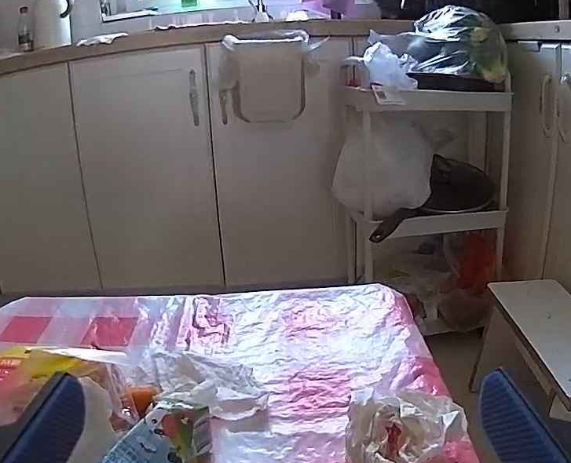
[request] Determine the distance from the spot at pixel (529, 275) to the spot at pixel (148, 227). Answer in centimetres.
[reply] 99.0 cm
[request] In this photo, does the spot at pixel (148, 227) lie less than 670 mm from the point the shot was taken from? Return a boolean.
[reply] false
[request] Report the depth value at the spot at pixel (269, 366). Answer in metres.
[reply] 0.431 m
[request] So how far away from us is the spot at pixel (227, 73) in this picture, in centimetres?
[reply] 108.9 cm
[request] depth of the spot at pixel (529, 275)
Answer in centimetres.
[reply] 103.7 cm
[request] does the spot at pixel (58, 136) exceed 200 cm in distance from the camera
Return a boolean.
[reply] false
